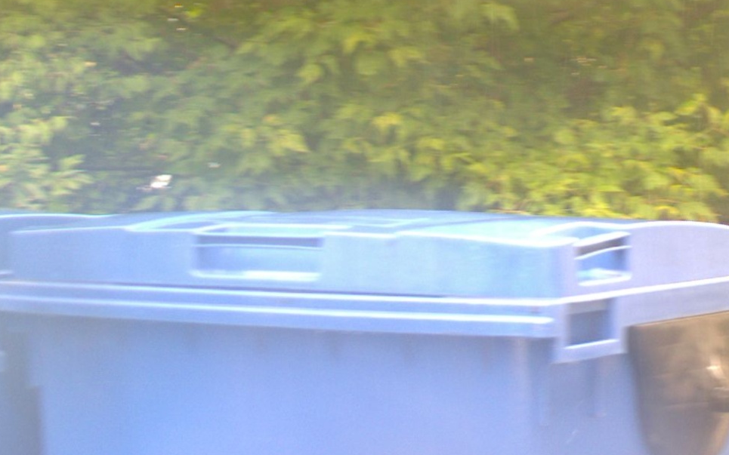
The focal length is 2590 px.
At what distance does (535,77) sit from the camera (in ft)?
32.7

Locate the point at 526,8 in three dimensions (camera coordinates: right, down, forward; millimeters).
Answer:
(624, -835, 9939)

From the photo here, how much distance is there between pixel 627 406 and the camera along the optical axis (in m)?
4.15

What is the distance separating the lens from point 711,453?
4222mm

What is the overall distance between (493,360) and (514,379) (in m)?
0.06

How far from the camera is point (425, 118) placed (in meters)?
8.92

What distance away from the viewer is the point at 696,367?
4.27 metres

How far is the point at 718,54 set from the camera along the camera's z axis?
33.9 feet

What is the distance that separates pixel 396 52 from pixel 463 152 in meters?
0.41

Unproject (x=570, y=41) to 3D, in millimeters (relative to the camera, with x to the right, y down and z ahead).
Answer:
(786, -704, 9865)

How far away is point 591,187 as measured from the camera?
8.52 m

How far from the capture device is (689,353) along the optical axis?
422 cm

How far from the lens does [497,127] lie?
9.03 meters

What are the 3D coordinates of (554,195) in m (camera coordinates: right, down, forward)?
(0.62, -0.10, 8.49)
